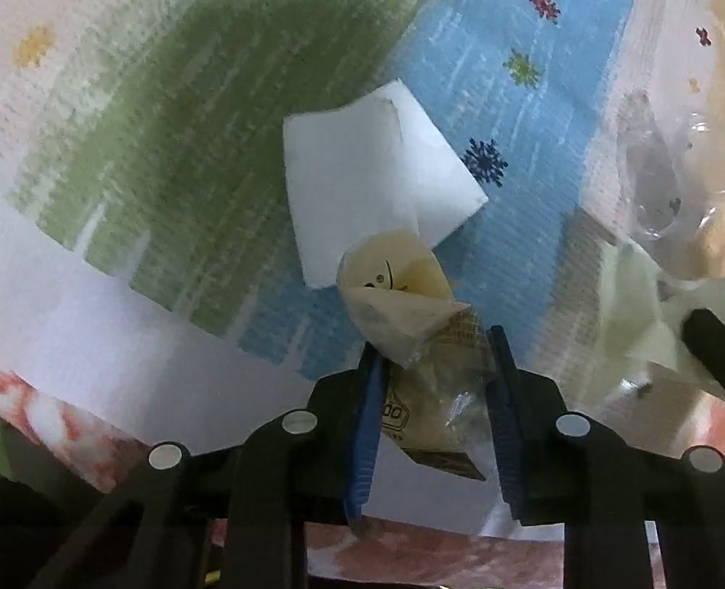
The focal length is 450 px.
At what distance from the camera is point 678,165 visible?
23.2 centimetres

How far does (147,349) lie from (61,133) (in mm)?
83

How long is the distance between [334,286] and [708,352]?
15.4 centimetres

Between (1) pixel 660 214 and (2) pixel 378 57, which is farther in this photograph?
(1) pixel 660 214

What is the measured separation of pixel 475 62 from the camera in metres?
0.181

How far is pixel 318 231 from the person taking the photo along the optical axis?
16.0 centimetres

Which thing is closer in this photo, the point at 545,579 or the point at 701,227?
the point at 545,579

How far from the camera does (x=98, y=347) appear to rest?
0.135 meters

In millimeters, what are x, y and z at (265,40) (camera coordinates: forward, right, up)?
(150, -41, 96)

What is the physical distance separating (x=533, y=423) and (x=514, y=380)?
0.014 m

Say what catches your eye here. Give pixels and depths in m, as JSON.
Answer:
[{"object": "crumpled yellowish wrapper", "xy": [407, 307], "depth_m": 0.105}, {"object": "crumpled snack wrapper", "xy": [429, 393], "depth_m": 0.113}]

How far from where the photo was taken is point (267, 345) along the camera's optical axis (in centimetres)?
15.7

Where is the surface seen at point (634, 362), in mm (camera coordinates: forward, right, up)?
(152, 106, -30)

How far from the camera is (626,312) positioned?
156 mm

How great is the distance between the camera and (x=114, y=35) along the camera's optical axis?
0.129m

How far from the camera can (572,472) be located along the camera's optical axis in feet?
0.211

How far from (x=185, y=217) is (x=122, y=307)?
39 mm

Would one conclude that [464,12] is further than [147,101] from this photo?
Yes
